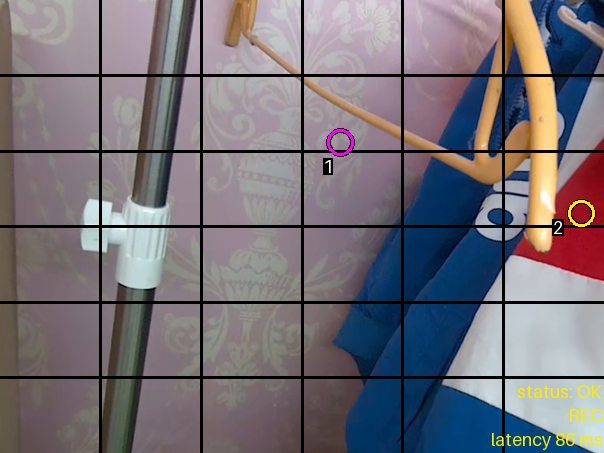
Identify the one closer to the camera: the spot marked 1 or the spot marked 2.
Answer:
the spot marked 2
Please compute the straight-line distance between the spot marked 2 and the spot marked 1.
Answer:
32.2 centimetres
